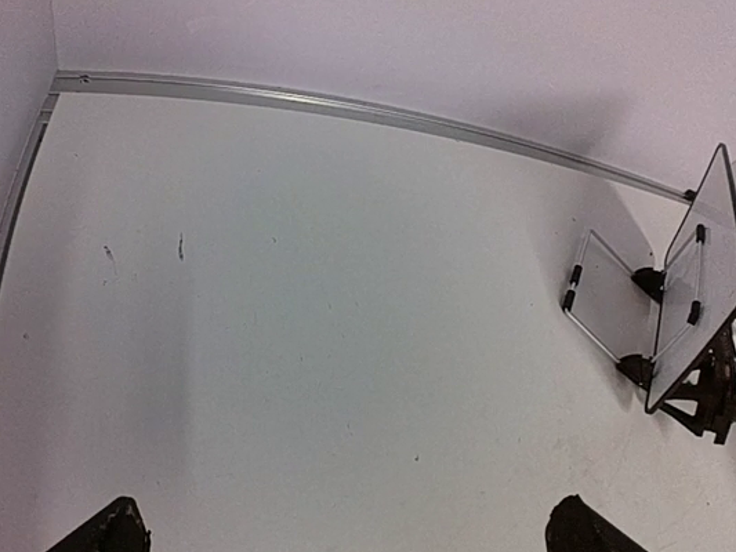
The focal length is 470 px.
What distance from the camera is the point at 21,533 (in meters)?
0.228

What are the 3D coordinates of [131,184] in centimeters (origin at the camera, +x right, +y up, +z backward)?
(-21.5, 8.5, -38.8)

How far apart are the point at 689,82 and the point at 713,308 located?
1.347ft

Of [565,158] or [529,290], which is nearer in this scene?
[529,290]

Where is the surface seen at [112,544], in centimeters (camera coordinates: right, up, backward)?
(-5.1, -5.3, -7.3)

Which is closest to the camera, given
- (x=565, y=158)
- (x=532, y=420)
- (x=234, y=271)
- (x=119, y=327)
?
(x=119, y=327)

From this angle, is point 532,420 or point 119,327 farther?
point 532,420

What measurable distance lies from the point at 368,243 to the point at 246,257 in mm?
118

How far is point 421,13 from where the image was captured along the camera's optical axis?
469 mm

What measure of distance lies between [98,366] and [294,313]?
0.165m

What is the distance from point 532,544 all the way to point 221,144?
1.589 feet

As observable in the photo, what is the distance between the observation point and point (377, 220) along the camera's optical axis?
46.7cm

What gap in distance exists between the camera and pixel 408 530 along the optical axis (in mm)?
331

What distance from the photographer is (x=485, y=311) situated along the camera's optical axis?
1.511 feet

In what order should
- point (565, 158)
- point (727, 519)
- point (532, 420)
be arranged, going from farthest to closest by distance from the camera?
point (565, 158) → point (727, 519) → point (532, 420)

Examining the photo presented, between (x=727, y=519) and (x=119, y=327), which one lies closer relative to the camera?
(x=119, y=327)

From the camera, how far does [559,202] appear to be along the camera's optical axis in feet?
1.967

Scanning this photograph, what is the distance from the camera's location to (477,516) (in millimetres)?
354

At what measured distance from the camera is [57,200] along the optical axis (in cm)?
35.3

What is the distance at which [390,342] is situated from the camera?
0.405 meters

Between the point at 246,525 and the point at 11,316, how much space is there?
24.3 centimetres

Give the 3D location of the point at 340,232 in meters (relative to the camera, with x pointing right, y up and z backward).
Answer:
(-0.026, 0.041, -0.442)

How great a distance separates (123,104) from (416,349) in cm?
38.9
